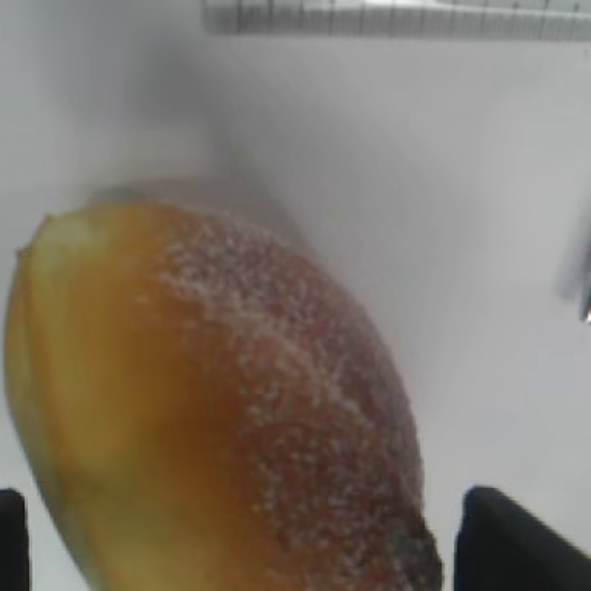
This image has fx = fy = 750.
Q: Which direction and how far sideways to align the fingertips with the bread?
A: With respect to the gripper tips, the lateral displacement of the bread is 0.5 centimetres left.
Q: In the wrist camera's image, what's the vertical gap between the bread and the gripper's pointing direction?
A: In the wrist camera image, the vertical offset of the bread from the gripper's pointing line is 2.9 centimetres up.
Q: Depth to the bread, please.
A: The bread appears at a camera distance of 10.0 centimetres.
